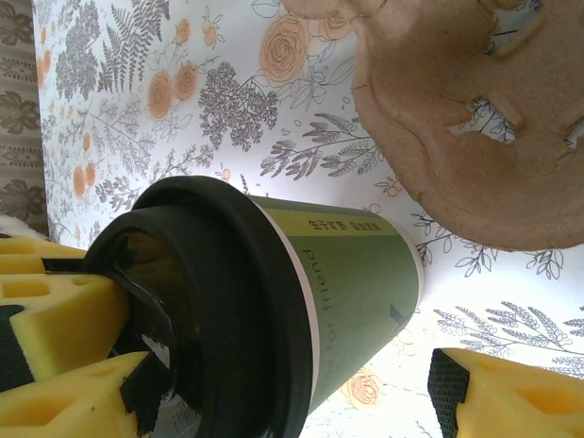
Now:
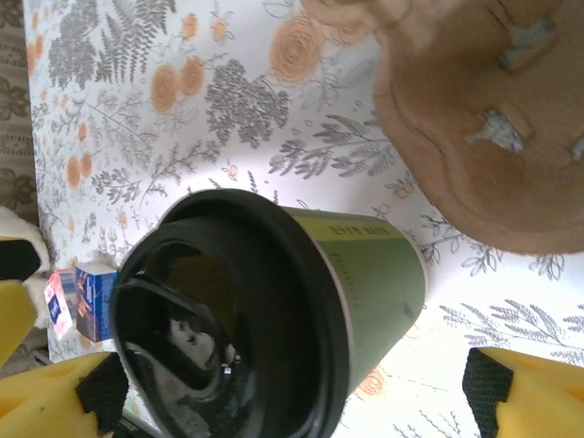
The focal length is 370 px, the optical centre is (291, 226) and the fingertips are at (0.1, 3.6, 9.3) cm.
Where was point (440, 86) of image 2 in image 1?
[423, 75]
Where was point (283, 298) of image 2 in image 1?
[237, 298]
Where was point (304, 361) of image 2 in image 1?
[260, 366]
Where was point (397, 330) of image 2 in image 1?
[382, 335]
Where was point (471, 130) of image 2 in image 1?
[457, 121]
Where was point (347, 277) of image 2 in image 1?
[319, 277]
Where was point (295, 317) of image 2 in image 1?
[250, 318]
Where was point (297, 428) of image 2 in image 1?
[258, 435]
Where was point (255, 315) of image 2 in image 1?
[204, 316]
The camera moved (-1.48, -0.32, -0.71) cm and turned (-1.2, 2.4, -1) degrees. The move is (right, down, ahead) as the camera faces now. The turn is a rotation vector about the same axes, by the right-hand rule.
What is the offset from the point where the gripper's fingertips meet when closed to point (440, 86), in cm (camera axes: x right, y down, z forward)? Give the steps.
Match in image 1: (423, 75)
Lens distortion: small
With the camera's turn undone = (423, 75) rotated by (1.2, -2.4, 1) degrees = (409, 70)
Parallax in x = 409 − 440 = -31 px
Pixels from centre = 409 − 291 = 118 px
Depth = (focal length × move right − pixels from centre × move ahead) / parallax = (370 × (-1.48) − 118 × (-0.71)) / (-31) = (-547.6 − (-83.78)) / (-31) = -463.82 / (-31) = 15.0 cm
Right of the camera = (x − centre x) × depth / focal length = (440 − 291) × 15.0 / 370 = 6.0 cm
Down from the camera = (y − centre y) × depth / focal length = (86 − 226) × 15.0 / 370 = -5.7 cm
From the fingertips = (right, down, depth) − fingertips = (6.0, -5.7, 15.0) − (0.1, 3.6, 9.3) = (5.9, -9.3, 5.7) cm
Between the fingers? no
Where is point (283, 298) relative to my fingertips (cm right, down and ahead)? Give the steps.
Match in image 1: (237, 298)
Lens distortion: small
With the camera's turn undone = (237, 298) rotated by (1.2, -2.4, 1) degrees = (220, 289)
Parallax in x = 220 − 283 = -63 px
Pixels from centre = 220 − 291 = -71 px
Depth = (focal length × move right − pixels from centre × move ahead) / parallax = (370 × (-1.48) − (-71) × (-0.71)) / (-63) = (-547.6 − 50.41) / (-63) = -598.01 / (-63) = 9.5 cm
Right of the camera = (x − centre x) × depth / focal length = (283 − 291) × 9.5 / 370 = -0.2 cm
Down from the camera = (y − centre y) × depth / focal length = (298 − 226) × 9.5 / 370 = 1.8 cm
From the fingertips = (right, down, depth) − fingertips = (-0.2, 1.8, 9.5) − (0.1, 3.6, 9.3) = (-0.3, -1.8, 0.2) cm
Between the fingers? maybe
